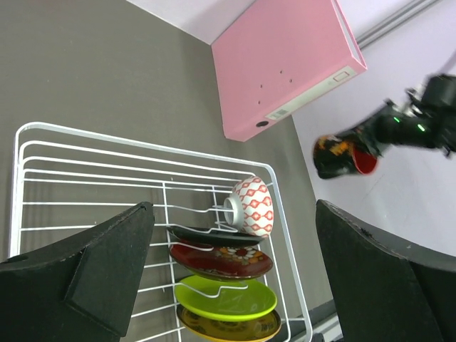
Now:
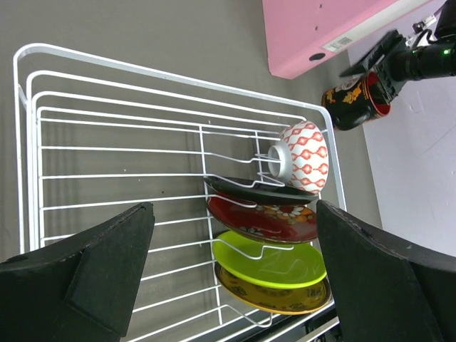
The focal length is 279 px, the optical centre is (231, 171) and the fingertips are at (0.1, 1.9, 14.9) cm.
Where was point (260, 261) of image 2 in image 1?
[218, 298]
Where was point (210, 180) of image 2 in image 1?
[172, 228]
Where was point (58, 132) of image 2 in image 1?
[38, 189]
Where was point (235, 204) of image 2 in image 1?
[195, 249]
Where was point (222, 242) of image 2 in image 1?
[183, 285]
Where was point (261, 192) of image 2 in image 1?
[218, 236]
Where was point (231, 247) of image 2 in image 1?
[192, 289]
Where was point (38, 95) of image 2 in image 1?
[26, 160]
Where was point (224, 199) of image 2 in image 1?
[185, 245]
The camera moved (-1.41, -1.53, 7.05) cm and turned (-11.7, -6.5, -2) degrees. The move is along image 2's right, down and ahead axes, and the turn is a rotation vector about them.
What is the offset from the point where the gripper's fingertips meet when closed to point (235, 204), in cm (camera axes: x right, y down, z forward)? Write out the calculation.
Same point in image 1: (195, 249)
Lens distortion: small
Without the rotation = (195, 249) rotated by (11.7, 6.5, 2) degrees = (226, 189)
Shift in y = 189 - 204 = -15 px
Pixels from centre = 189 - 171 = 18 px
Depth = (focal length * move down - pixels from centre * move ahead) / shift = (279 * (-1.53) - 18 * 7.05) / (-15) = (-426.87 - 126.9) / (-15) = -553.77 / (-15) = 36.9 cm
Right of the camera = (x - centre x) * depth / focal length = (235 - 231) * 36.9 / 279 = 0.5 cm
Down from the camera = (y - centre y) * depth / focal length = (204 - 171) * 36.9 / 279 = 4.4 cm
Offset = (right, down, depth) - fingertips = (0.5, 4.4, 36.9) - (0.1, 1.9, 14.9) = (0.4, 2.5, 22.0) cm
If I closed now, would that point be between the fingertips? no
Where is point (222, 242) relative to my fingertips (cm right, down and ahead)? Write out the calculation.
Same point in image 1: (183, 285)
Lens distortion: small
Without the rotation = (183, 285) rotated by (11.7, 6.5, 2) degrees = (214, 221)
Shift in y = 221 - 242 = -21 px
Pixels from centre = 221 - 171 = 50 px
Depth = (focal length * move down - pixels from centre * move ahead) / shift = (279 * (-1.53) - 50 * 7.05) / (-21) = (-426.87 - 352.5) / (-21) = -779.37 / (-21) = 37.1 cm
Right of the camera = (x - centre x) * depth / focal length = (222 - 231) * 37.1 / 279 = -1.2 cm
Down from the camera = (y - centre y) * depth / focal length = (242 - 171) * 37.1 / 279 = 9.4 cm
Offset = (right, down, depth) - fingertips = (-1.2, 9.4, 37.1) - (0.1, 1.9, 14.9) = (-1.3, 7.5, 22.2) cm
If I closed now, would that point be between the fingertips? no
